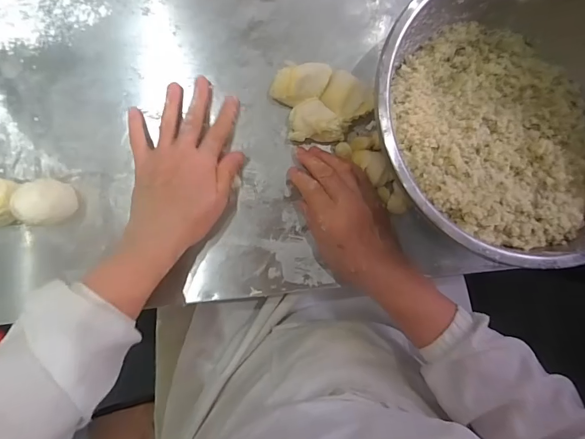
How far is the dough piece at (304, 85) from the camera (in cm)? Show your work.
Endpoints: (269, 93), (332, 69)
True size ≈ 7.6 cm
Apparent size = √((332 - 269)² + (93 - 69)²) = 67 px
Focal length ≈ 370 px
Distance = focal length · true size / apparent size = 370 · 7.6 / 67 = 42.0 cm
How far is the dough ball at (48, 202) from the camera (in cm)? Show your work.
Endpoints: (9, 202), (79, 202)
True size ≈ 7.0 cm
Apparent size = 79 - 9 = 70 px
Distance = focal length · true size / apparent size = 370 · 7.0 / 70 = 37.0 cm
